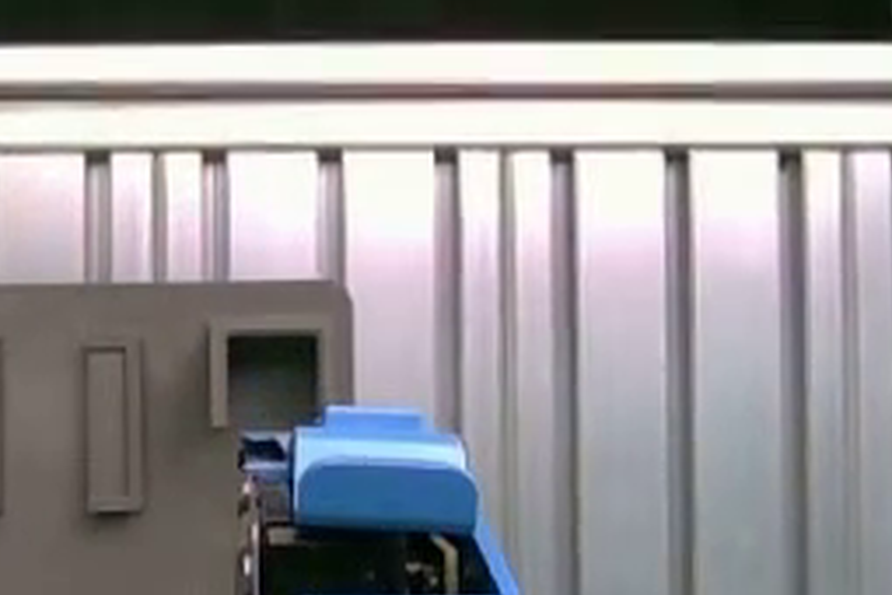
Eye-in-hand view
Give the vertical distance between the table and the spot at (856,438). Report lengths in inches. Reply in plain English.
Its height is 0.0 in.
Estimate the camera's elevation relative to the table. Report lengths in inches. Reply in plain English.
It's 18.6 in up.
